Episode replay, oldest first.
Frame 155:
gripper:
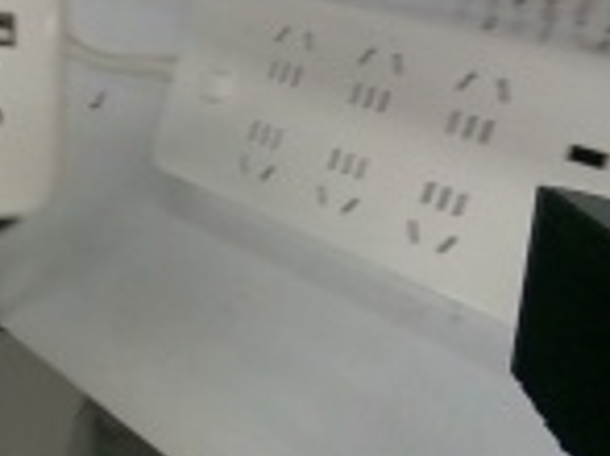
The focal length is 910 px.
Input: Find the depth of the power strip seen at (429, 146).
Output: Close to 32.4 cm.
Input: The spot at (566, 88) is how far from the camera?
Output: Close to 29.8 cm.
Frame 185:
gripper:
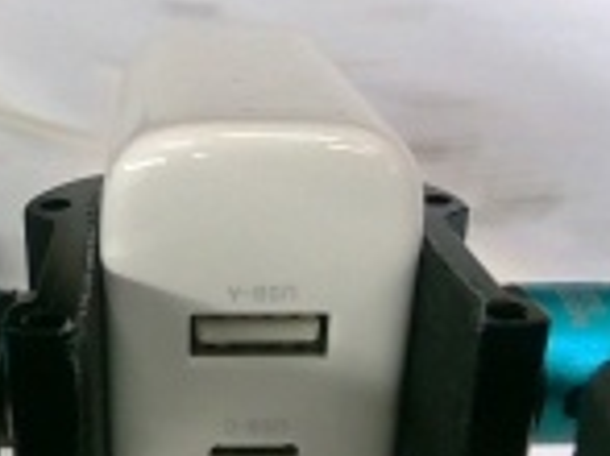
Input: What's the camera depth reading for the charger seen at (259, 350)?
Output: Its depth is about 9.5 cm.
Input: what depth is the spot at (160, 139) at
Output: Roughly 8.7 cm.
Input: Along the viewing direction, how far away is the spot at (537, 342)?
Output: 8.6 cm from the camera.
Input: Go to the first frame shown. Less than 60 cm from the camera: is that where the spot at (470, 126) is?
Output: Yes
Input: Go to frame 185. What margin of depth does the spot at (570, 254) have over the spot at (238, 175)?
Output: Something like 23.6 cm.
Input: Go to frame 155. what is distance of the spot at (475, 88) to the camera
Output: I'd estimate 31.6 cm.
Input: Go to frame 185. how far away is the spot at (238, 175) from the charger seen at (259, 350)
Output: Approximately 1.9 cm.
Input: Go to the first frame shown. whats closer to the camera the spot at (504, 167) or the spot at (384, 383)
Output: The spot at (504, 167) is closer.
